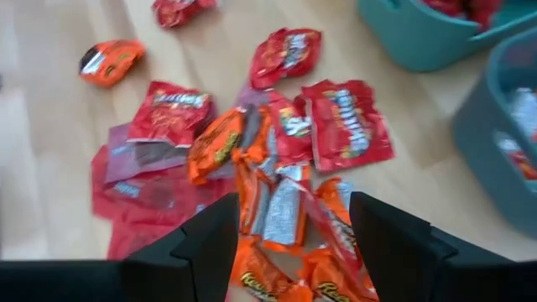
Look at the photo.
Operator: Straight-line check: does the red candy packet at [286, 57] lie within 79 mm of the fingertips? (yes/no)
Robot: no
Operator: So in this shot, is the red candy packet right or left of the teal bin at [428, 39]?
Robot: left
Operator: What's the vertical direction in the image for the gripper to approach the teal bin at [428, 39]?
Robot: up
